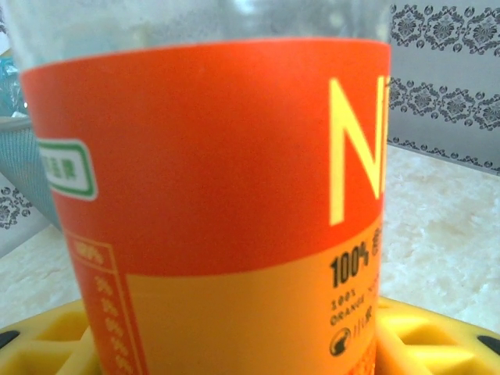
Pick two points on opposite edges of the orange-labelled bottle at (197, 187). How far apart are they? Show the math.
Physical size ≈ 5.9 cm
Endpoints: (51, 187), (384, 187)
Size in pixels = 384 - 51 = 333 px
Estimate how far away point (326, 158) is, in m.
0.046
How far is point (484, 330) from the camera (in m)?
0.066
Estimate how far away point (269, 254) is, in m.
0.045
